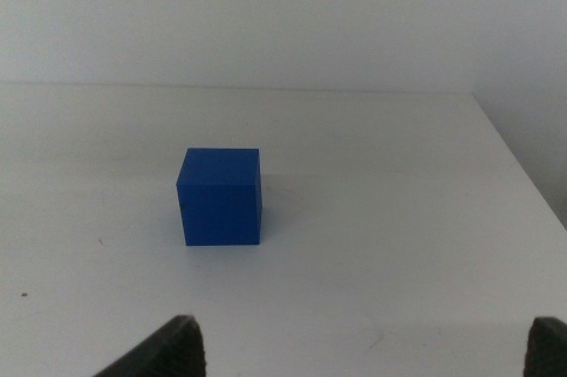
Looking at the blue cube, how wide is it in centimetres? Tell me briefly.
Answer:
Probably around 5.4 cm.
In this picture, how far from the camera is the blue cube in centimetres? Tell me briefly.
Answer:
That's 35.3 cm.
